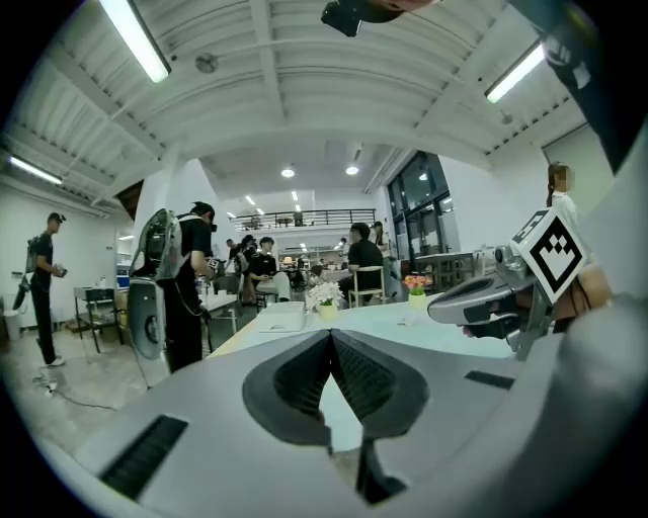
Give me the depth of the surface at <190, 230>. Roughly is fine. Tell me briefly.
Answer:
It's roughly 80 centimetres from the lens.
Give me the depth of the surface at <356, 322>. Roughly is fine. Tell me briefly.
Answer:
It's roughly 69 centimetres from the lens.
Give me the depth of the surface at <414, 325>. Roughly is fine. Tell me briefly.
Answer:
It's roughly 56 centimetres from the lens.
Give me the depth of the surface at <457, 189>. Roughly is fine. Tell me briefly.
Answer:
It's roughly 289 centimetres from the lens.
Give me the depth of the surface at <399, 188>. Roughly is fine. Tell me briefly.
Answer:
It's roughly 579 centimetres from the lens.
